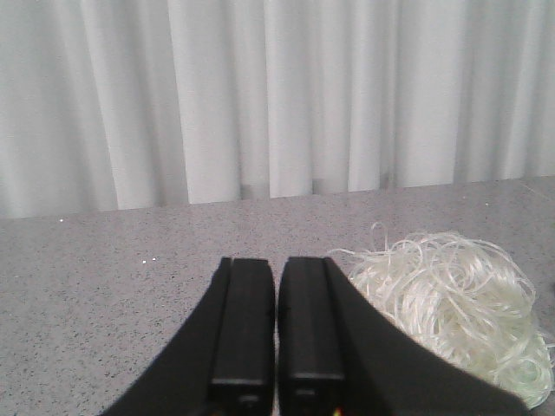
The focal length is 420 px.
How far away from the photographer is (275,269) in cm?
49.7

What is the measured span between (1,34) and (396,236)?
62.8 centimetres

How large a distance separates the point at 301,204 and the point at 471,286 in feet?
1.26

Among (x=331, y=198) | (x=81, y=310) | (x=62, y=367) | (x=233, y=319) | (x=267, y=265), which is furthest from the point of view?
(x=331, y=198)

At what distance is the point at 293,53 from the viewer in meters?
0.65

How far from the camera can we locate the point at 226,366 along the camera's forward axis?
7.3 cm

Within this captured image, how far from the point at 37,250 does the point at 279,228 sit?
0.33 meters

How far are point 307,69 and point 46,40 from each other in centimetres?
39.4

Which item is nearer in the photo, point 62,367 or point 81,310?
point 62,367

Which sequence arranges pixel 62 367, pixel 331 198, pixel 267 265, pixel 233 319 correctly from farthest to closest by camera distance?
1. pixel 331 198
2. pixel 62 367
3. pixel 267 265
4. pixel 233 319

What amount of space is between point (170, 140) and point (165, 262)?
24.9 cm

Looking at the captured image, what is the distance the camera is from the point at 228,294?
0.314 ft

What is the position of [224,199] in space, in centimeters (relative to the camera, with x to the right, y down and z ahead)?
(-9.2, 1.9, 72.0)

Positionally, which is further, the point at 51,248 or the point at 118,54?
the point at 118,54

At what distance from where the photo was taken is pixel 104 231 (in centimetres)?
62.5

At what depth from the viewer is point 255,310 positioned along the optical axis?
9.0cm

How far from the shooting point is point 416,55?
66.7 centimetres

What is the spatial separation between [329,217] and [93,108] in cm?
41.6

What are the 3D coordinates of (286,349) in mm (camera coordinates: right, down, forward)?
(2, 31, 83)

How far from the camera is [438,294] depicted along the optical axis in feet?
1.03

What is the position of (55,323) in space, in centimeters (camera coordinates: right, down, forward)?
(-22.2, 13.4, 42.6)

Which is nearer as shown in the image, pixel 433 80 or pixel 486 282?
pixel 486 282

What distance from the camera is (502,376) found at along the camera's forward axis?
0.960 ft
